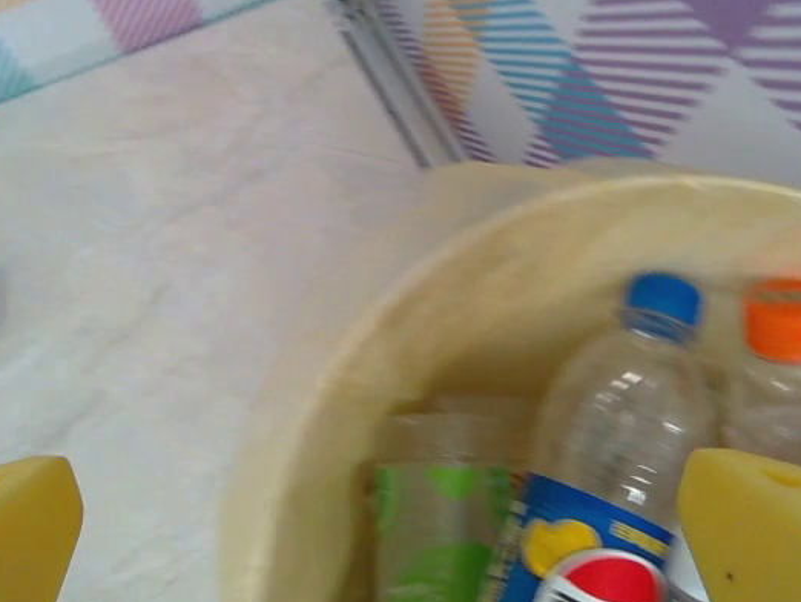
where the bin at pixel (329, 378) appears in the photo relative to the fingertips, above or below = above
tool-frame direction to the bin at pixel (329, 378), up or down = down
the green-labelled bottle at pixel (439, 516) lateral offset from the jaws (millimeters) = 30 right
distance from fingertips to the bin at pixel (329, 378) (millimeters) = 77
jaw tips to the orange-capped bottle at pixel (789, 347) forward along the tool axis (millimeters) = 109
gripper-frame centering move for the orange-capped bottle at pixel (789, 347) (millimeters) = 148 right, then 50 down
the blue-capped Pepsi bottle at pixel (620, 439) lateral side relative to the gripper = right
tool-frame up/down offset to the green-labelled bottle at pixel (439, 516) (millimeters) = 148 down
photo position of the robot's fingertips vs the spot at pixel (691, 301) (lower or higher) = lower
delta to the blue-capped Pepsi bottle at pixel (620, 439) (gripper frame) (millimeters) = 94 right, then 89 down, then 105 forward
